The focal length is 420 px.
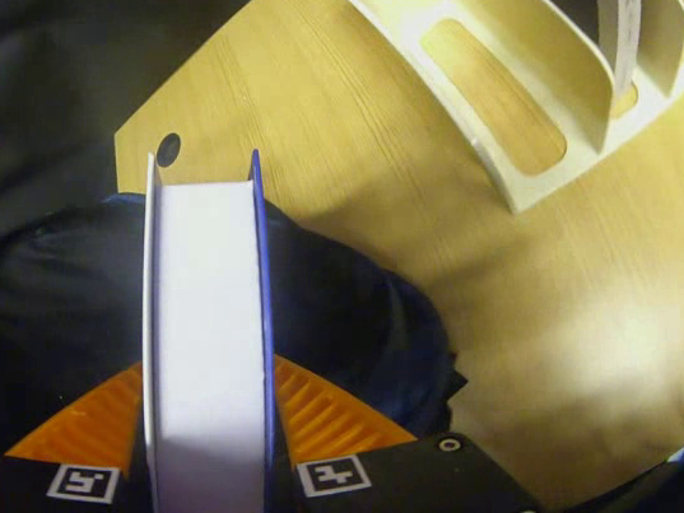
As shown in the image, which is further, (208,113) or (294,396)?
(208,113)

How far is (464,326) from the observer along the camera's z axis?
0.331 meters

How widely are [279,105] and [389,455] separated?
434 millimetres

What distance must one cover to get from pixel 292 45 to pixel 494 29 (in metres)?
0.253

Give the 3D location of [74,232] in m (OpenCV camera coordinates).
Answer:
(-0.138, -0.011, 0.179)

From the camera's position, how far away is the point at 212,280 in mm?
119

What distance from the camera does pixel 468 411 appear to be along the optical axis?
323mm

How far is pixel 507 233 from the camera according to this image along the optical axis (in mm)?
317

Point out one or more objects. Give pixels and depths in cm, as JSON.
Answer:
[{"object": "stiff blue-covered book", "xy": [204, 355], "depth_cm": 11.3}]

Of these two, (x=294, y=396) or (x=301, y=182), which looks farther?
(x=301, y=182)

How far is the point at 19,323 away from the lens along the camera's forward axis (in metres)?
0.157

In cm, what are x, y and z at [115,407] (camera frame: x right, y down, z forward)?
(-6.1, 5.4, 10.0)

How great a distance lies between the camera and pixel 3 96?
353mm

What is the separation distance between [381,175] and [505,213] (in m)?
0.124

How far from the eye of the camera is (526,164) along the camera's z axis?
11.75 inches

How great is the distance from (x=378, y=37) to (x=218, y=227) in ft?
1.178

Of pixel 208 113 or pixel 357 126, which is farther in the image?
pixel 208 113

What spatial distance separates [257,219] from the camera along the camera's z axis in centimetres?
12.6
